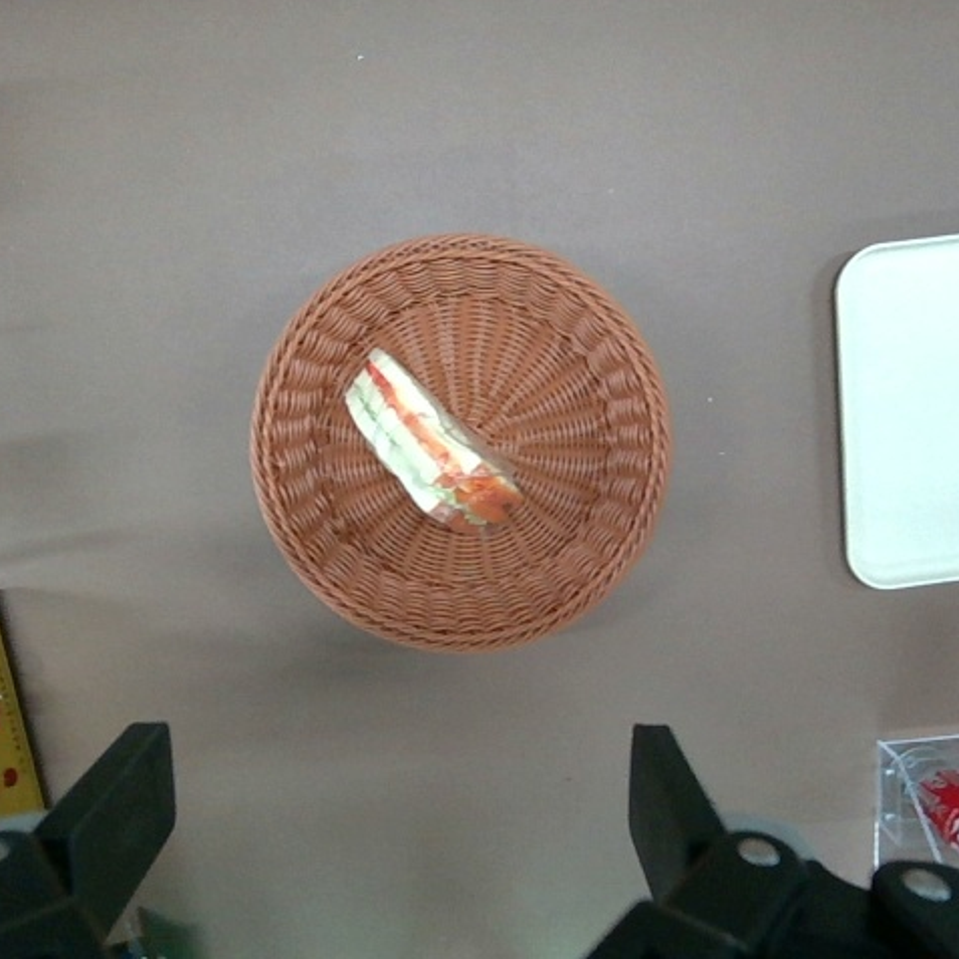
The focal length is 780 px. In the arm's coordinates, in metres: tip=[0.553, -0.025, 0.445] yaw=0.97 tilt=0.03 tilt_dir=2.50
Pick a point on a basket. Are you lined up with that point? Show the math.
Basket: pixel (312, 356)
Going straight down, the gripper lands at: (442, 504)
Offset right in the image ≈ -0.093 m
Offset up in the image ≈ 0.093 m
Image right, in the arm's axes = (cos(yaw), sin(yaw)) = (cos(0.97), sin(0.97)) = (0.565, 0.825)
Image up, in the arm's axes = (-sin(yaw), cos(yaw)) = (-0.825, 0.565)
Move = offset right × image right + offset up × image up = -0.093 × (0.565, 0.825) + 0.093 × (-0.825, 0.565) = (-0.129, -0.024) m
Target = tip + move = (0.553, -0.025) + (-0.129, -0.024) = (0.424, -0.049) m
Distance to move = √((-0.129)² + (-0.024)²) = 0.131 m
Lined up (within 0.02 m)? 0.131 ≥ 0.02, so no
